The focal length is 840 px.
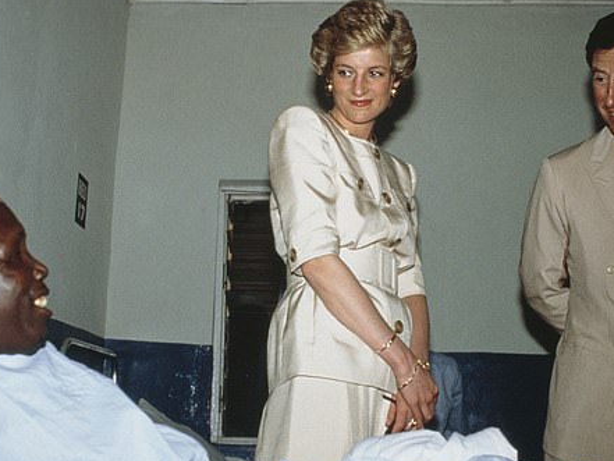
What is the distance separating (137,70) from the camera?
5433 millimetres

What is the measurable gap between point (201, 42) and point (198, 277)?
1544mm

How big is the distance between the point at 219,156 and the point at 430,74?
147 cm

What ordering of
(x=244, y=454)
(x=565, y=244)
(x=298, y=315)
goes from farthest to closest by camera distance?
(x=244, y=454) → (x=565, y=244) → (x=298, y=315)

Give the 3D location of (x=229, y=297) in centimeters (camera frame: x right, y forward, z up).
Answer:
(-49, 525, -42)

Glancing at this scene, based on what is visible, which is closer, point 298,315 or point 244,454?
point 298,315

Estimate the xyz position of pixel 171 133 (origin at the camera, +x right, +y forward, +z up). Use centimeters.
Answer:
(-87, 537, 62)

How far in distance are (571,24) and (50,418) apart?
15.6 ft

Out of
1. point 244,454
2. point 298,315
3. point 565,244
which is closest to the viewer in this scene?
point 298,315

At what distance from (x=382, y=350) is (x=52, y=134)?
232 cm

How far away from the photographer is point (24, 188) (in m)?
3.69

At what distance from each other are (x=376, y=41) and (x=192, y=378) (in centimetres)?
296

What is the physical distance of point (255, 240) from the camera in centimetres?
535

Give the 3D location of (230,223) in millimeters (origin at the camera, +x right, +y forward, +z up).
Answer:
(-489, 5345, 44)

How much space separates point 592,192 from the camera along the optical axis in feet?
10.3

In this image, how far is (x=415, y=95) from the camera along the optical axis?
213 inches

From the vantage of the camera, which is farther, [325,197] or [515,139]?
[515,139]

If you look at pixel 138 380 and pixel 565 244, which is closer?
pixel 565 244

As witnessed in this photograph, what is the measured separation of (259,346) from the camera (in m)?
5.23

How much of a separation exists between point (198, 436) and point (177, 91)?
2.22m

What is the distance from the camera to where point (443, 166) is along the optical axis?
5329mm

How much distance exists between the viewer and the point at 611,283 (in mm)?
3033

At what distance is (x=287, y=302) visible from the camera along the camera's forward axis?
8.36 ft
